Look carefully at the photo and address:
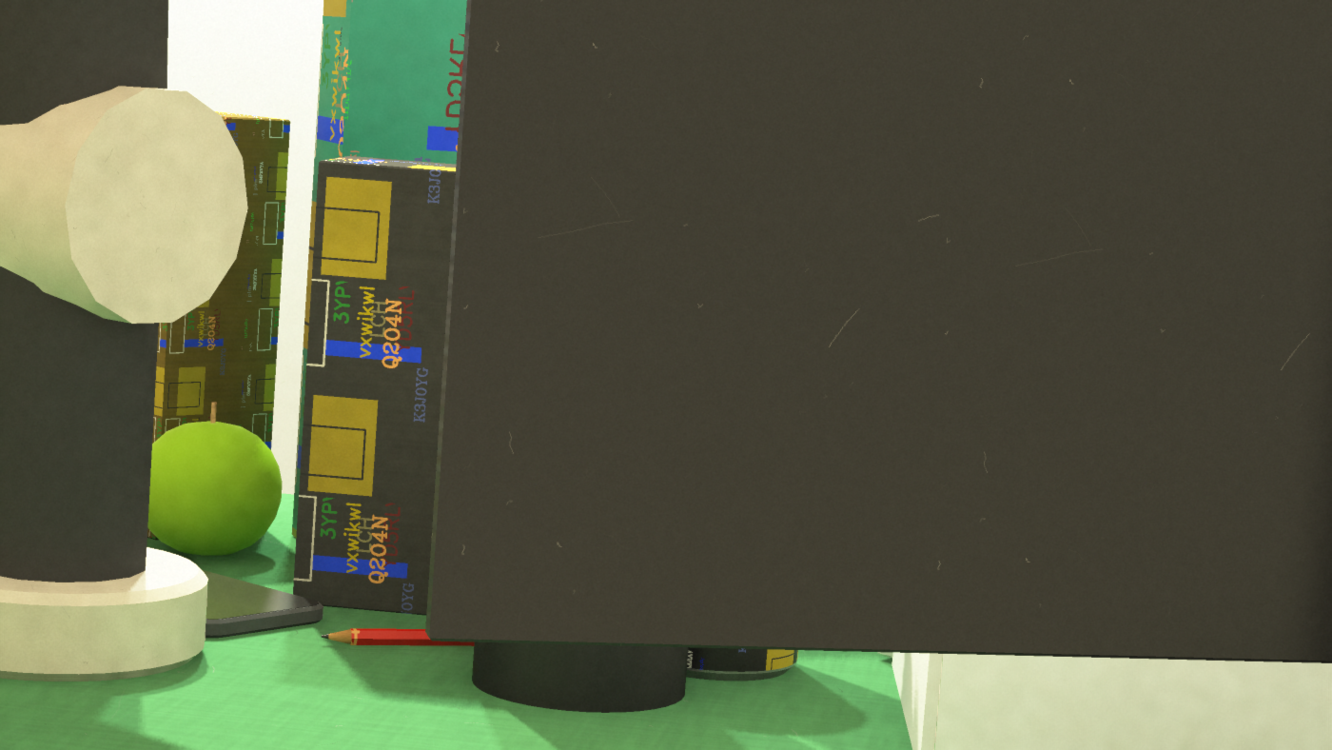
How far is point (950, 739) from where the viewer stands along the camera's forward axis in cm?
101.7

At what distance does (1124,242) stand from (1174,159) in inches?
1.09

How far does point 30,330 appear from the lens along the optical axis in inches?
42.06

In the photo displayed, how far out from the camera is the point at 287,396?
6.218 feet

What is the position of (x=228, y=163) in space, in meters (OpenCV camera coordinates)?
(-0.175, -0.085, 1.092)

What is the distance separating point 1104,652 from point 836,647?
8.1cm

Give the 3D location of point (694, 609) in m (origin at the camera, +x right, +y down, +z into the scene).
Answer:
(0.008, 0.066, 0.766)

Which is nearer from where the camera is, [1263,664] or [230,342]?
[1263,664]

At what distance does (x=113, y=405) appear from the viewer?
108.2 cm

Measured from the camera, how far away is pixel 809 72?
753mm

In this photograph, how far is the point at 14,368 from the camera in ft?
3.520

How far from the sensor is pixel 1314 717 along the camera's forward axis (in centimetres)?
101.2

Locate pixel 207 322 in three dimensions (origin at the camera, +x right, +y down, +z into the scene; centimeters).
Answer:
(-23.0, -2.7, 137.1)

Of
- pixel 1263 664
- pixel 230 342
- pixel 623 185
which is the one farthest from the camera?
pixel 230 342

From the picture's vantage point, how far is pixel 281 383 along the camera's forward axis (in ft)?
6.217

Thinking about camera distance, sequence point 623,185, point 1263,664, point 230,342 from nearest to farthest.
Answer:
point 623,185 < point 1263,664 < point 230,342

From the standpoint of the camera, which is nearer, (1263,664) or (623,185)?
(623,185)

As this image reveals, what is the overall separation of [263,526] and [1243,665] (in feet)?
1.704

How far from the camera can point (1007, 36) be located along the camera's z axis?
0.764 metres

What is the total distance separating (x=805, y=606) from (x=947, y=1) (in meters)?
0.175

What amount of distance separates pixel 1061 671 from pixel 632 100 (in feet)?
1.189

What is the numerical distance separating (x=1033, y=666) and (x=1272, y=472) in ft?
0.760

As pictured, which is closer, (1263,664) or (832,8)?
(832,8)
